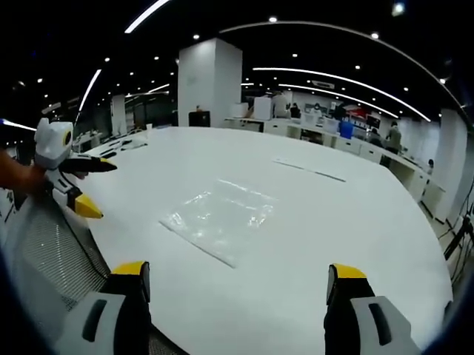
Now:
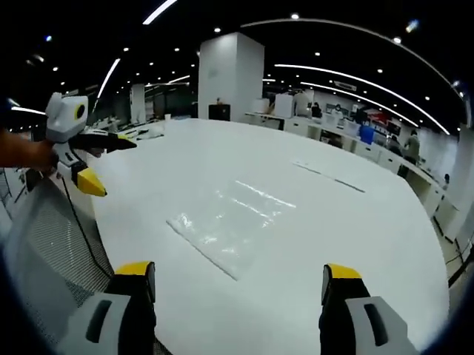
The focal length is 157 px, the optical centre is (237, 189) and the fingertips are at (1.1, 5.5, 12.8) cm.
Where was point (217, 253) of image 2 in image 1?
[211, 245]
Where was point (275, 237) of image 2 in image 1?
[266, 228]
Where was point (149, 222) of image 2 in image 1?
[141, 223]
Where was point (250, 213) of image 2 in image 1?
[239, 208]
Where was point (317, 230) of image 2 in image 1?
[305, 219]
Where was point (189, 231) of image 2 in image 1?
[181, 228]
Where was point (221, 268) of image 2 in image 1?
[218, 257]
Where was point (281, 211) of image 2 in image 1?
[268, 205]
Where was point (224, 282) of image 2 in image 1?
[220, 272]
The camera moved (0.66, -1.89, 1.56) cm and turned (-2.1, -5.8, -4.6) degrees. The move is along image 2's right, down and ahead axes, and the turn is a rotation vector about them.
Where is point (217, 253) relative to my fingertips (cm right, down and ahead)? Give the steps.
In image 1: (211, 245)
Lens distortion: small
Corrected for the turn = (211, 245) rotated by (2.1, 5.8, 4.6) degrees = (223, 236)
Disparity in y = 236 − 253 = -17 px
Pixels from centre = 236 − 189 = 47 px
Depth = (focal length × move down − pixels from centre × move ahead) / disparity = (157 × (-1.89) − 47 × 1.56) / (-17) = (-296.73 − 73.32) / (-17) = -370.05 / (-17) = 21.8 cm
Right of the camera ≈ -3.1 cm
Down from the camera ≈ 9.5 cm
Offset = (right, down, depth) − fingertips = (-3.1, 9.5, 21.8) − (1.1, 5.5, 12.8) = (-4.2, 4.0, 9.0) cm
Is that point where the fingertips would close? no
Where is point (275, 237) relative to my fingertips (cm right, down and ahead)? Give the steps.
In image 1: (266, 228)
Lens distortion: too large to triangulate
Depth ≈ 25.4 cm
Right of the camera ≈ 6.5 cm
Down from the camera ≈ 8.2 cm
Offset = (right, down, depth) − fingertips = (6.5, 8.2, 25.4) − (1.1, 5.5, 12.8) = (5.4, 2.7, 12.6) cm
Is that point where the fingertips would close? no
